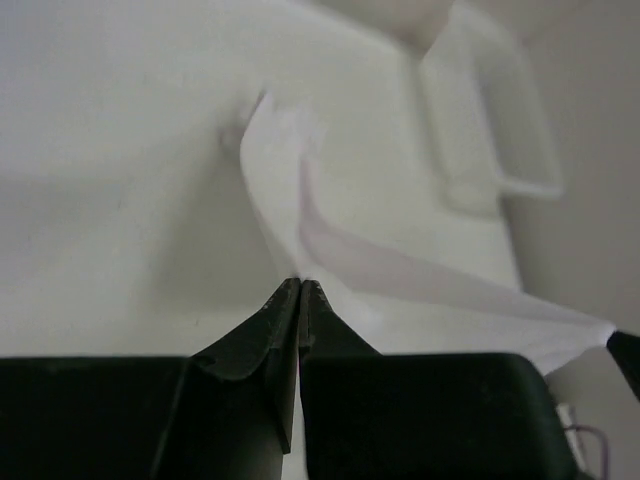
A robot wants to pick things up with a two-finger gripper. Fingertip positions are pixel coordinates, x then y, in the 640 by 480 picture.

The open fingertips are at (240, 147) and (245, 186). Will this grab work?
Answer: No

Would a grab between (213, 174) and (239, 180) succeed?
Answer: No

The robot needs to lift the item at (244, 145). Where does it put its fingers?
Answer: [[229, 163], [255, 167]]

